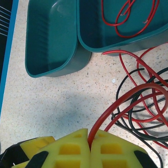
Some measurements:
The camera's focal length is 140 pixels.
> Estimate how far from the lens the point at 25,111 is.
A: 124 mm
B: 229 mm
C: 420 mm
C
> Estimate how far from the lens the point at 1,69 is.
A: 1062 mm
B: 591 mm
B
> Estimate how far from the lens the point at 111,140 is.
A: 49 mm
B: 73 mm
B
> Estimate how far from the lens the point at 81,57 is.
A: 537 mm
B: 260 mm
B
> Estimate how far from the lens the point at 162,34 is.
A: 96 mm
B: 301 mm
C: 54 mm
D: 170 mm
D
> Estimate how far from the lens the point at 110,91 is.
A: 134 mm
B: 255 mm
B
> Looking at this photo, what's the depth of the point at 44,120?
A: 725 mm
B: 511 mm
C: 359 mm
C
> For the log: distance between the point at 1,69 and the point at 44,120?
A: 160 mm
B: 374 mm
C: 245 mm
B
